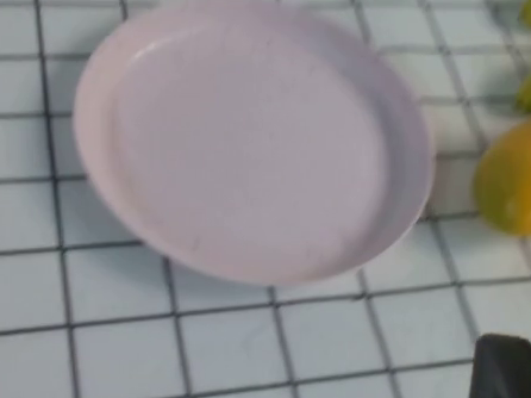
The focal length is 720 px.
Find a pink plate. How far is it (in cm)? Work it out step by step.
Pixel: (250, 144)
Edges: (76, 104), (432, 178)
Size in pixels = √((432 − 76)² + (178 − 104)²) = 364 px
Real size ≈ 18.6 cm
Distance = focal length × real size / size in pixels = 720 × 18.6 / 364 = 36.8 cm
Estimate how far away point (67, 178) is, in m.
0.36
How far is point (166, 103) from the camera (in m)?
0.39
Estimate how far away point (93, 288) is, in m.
0.34
